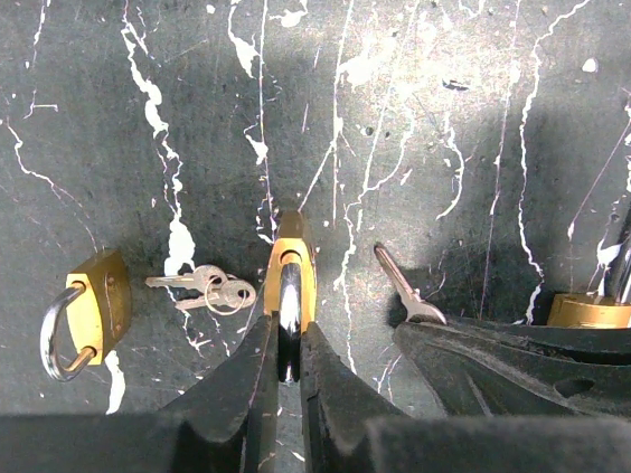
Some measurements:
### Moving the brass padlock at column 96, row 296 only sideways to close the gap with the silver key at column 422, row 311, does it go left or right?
Right.

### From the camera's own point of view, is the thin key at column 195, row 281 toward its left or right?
Left.

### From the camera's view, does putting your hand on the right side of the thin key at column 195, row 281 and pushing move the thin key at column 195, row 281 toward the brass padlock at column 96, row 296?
Yes.

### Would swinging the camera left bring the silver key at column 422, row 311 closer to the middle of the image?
No.

